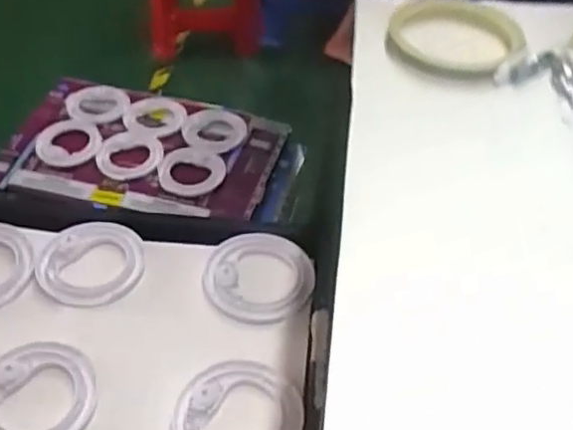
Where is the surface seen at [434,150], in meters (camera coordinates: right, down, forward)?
(0.118, -0.051, 0.533)

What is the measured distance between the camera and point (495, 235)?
457mm

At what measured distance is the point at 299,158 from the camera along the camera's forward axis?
1458 mm

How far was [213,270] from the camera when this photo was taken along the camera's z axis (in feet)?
2.56

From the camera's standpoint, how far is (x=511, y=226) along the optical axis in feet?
1.49

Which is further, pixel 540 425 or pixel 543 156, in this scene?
pixel 543 156

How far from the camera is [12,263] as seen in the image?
79.2cm

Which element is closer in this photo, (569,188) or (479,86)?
(569,188)

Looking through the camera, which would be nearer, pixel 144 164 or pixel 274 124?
pixel 144 164

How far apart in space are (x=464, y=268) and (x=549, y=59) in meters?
0.26

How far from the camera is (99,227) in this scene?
83.6 centimetres

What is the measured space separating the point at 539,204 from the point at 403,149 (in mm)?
118

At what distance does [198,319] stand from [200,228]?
136mm

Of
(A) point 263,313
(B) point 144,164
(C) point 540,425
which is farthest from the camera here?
(B) point 144,164

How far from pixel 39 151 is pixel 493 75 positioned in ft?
3.20

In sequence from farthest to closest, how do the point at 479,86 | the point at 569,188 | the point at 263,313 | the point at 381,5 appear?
the point at 263,313 → the point at 381,5 → the point at 479,86 → the point at 569,188

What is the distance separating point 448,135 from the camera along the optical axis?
55.1cm

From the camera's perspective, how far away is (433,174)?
1.675 ft

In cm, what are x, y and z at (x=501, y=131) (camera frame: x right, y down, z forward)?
(17.7, -6.7, 55.0)

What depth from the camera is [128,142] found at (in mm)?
1312

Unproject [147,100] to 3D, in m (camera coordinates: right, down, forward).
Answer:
(-0.299, -0.244, 1.402)

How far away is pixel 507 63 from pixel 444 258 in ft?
0.74

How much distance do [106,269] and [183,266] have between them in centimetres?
9.5
